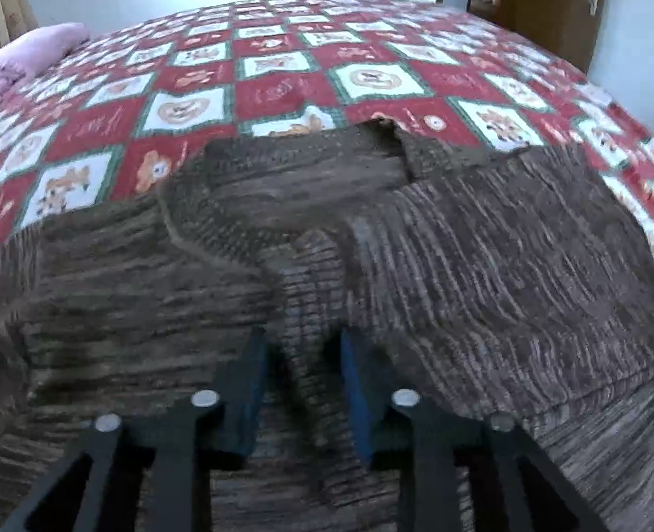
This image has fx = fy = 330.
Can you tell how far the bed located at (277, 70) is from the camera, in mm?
Approx. 314 millimeters.
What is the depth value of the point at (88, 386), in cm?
Approx. 10.1 centimeters.
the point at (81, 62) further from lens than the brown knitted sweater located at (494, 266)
Yep.
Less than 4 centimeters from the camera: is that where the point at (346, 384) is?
Nope.
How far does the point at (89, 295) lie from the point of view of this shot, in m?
Approx. 0.123 meters.
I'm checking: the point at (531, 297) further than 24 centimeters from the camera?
Nope.
